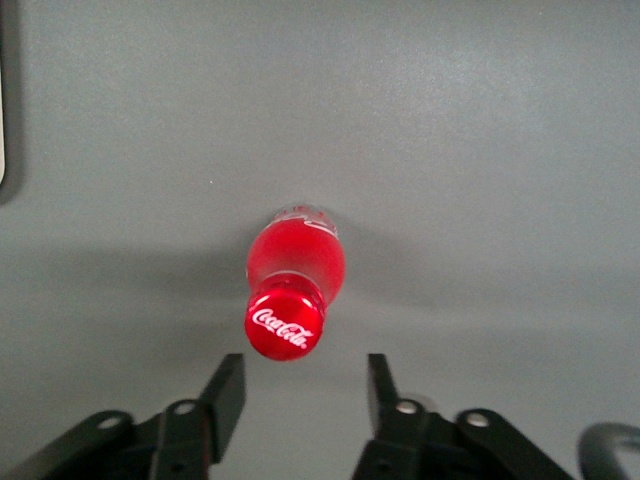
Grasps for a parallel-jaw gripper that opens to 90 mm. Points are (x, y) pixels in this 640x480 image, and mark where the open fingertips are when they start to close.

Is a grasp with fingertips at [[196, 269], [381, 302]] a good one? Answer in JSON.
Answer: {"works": true}

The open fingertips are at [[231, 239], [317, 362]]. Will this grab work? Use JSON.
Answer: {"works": true}

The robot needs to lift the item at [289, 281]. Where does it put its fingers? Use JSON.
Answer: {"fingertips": [[226, 284], [349, 305]]}

